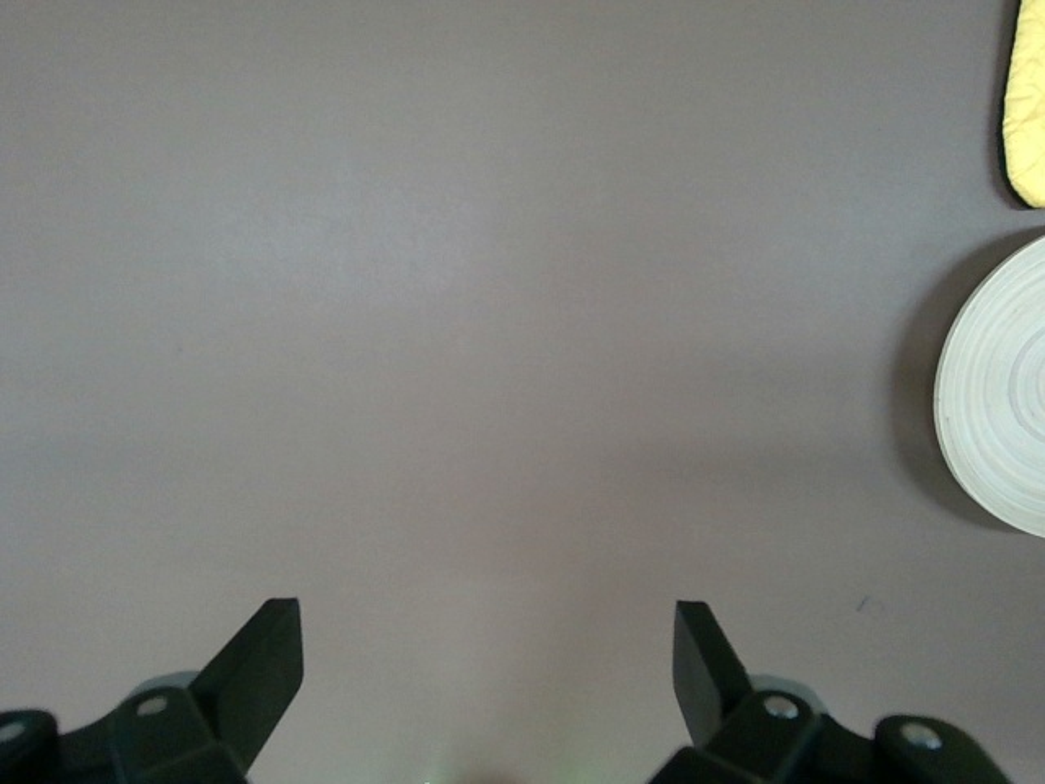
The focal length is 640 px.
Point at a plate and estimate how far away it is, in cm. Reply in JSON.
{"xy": [988, 400], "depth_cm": 59.7}
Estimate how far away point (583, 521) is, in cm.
65.8
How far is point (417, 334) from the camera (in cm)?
63.3
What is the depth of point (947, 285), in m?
0.604
